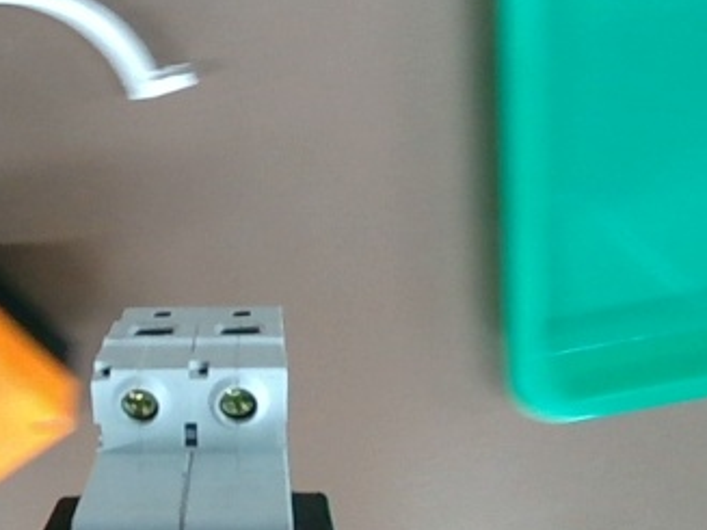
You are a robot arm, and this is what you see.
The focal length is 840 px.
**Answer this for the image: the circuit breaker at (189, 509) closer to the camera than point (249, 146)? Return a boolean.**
True

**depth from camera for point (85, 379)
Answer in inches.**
Around 16.6 inches

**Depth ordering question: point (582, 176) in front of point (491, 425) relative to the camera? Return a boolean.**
True

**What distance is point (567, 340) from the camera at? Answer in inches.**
Around 18.4 inches

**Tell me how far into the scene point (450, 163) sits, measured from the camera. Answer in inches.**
Around 16.0 inches

